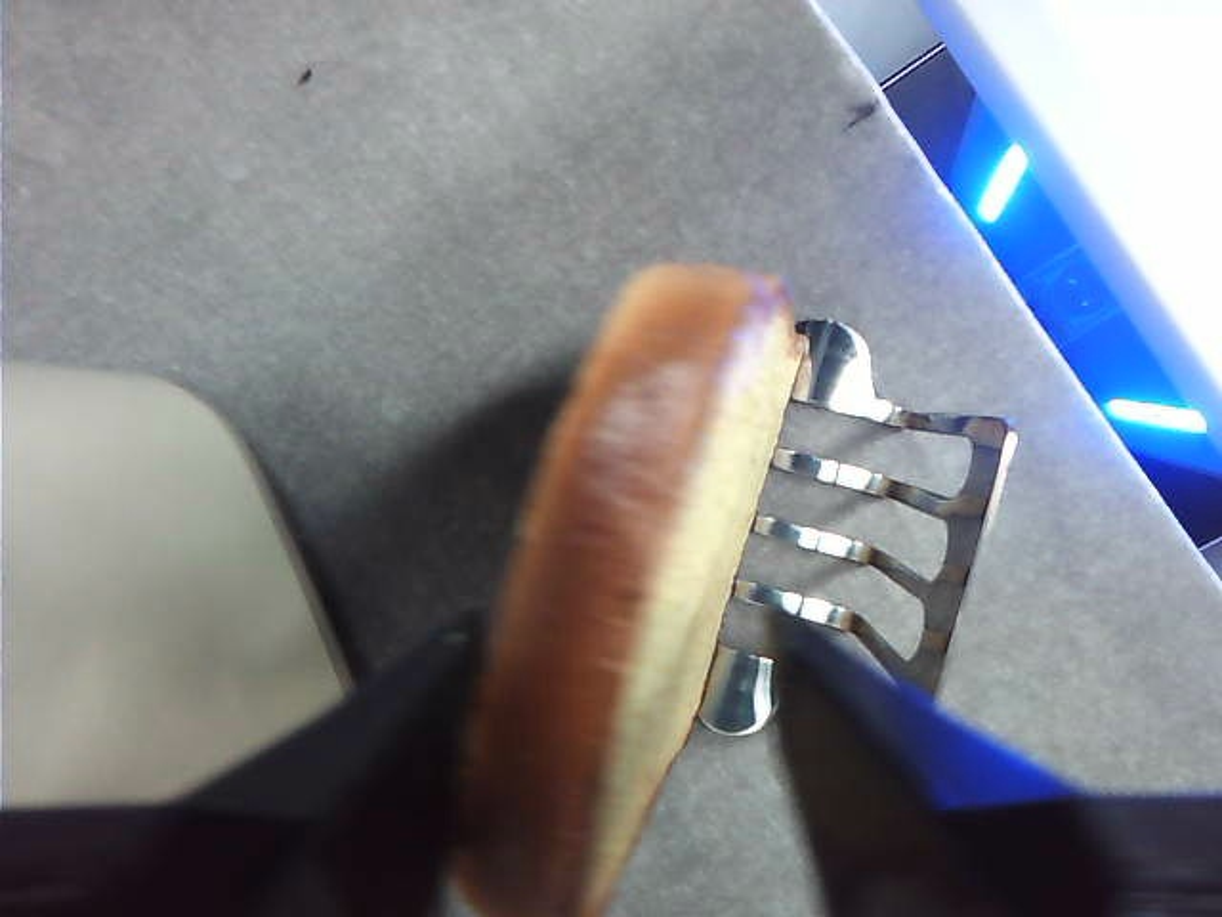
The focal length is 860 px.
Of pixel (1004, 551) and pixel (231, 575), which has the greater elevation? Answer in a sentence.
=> Pixel (231, 575) is higher.
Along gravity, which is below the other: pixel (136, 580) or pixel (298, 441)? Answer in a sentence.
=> Pixel (298, 441) is lower.
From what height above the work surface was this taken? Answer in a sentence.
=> It's 248 millimeters up.
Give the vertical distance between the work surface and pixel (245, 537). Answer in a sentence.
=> Its height is 40 millimeters.
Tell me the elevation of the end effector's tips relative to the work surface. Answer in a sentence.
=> The tips are 118 millimeters up.
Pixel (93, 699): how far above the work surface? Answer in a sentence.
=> Its height is 104 millimeters.
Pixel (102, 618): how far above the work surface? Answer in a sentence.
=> It's 95 millimeters up.
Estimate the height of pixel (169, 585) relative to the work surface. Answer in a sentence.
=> It's 73 millimeters up.
